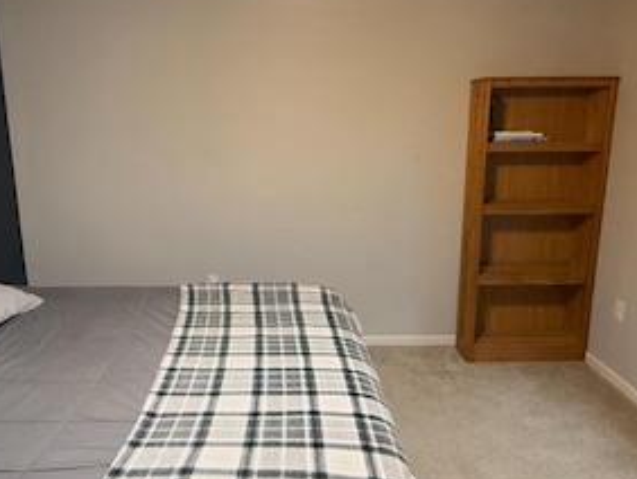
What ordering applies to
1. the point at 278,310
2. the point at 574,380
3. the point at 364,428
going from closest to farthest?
the point at 364,428 → the point at 278,310 → the point at 574,380

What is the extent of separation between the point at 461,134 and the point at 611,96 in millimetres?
801

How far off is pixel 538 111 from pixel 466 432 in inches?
74.9

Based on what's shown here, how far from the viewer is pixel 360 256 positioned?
3.74 meters

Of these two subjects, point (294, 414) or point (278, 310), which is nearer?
point (294, 414)

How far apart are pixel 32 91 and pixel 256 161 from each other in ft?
4.44

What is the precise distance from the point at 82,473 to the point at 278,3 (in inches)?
111

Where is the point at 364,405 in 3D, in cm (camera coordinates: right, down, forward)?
(13, 48, 169)

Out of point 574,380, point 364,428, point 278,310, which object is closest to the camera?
point 364,428

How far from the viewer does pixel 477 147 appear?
11.1 ft

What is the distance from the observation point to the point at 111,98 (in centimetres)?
346

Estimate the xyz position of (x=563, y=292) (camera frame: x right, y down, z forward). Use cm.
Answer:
(151, 33, 373)

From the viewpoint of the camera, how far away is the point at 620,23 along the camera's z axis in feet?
10.9

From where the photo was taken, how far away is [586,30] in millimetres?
3538

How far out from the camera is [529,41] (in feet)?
11.6

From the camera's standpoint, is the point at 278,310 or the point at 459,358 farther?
the point at 459,358

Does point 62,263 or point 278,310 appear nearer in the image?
point 278,310

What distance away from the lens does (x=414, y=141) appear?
3.61 metres

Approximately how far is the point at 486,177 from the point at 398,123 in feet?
1.99

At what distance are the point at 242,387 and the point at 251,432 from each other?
284 millimetres

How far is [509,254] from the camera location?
3.70 m

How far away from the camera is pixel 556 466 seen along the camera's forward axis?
252 centimetres

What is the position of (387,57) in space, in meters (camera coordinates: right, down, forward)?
(0.39, -1.05, 3.50)
